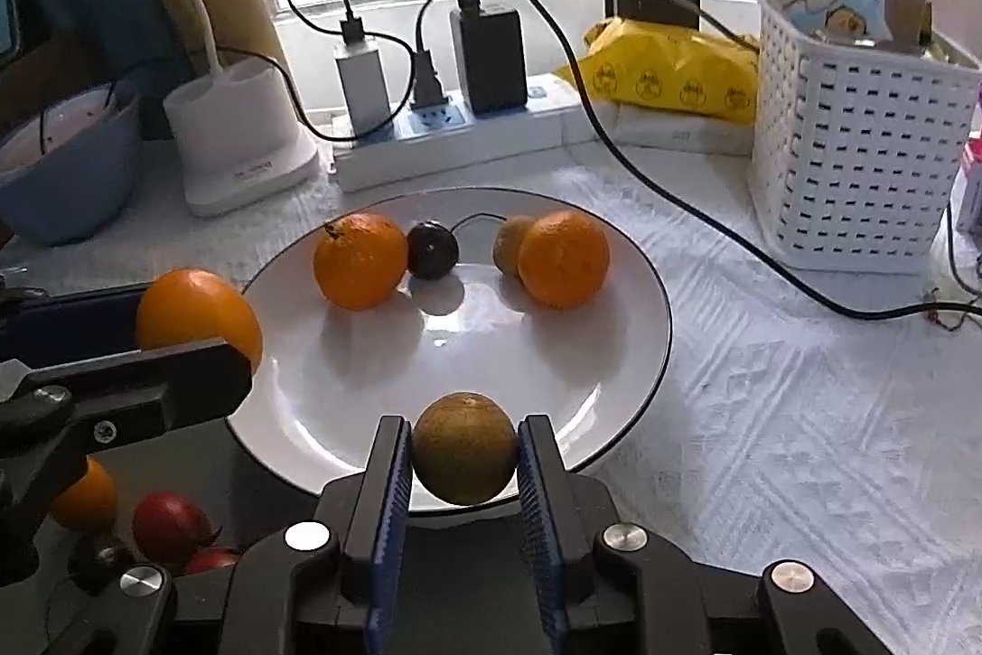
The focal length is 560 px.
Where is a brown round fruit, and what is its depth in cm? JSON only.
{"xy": [462, 443], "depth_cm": 11.0}
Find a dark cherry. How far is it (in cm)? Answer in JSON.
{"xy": [432, 243], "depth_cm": 25.1}
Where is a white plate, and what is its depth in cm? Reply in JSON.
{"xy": [336, 369], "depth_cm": 22.7}
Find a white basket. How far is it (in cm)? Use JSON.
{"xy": [858, 133], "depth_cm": 18.4}
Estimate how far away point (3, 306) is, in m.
0.12
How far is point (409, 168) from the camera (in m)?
0.35
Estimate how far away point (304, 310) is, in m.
0.25
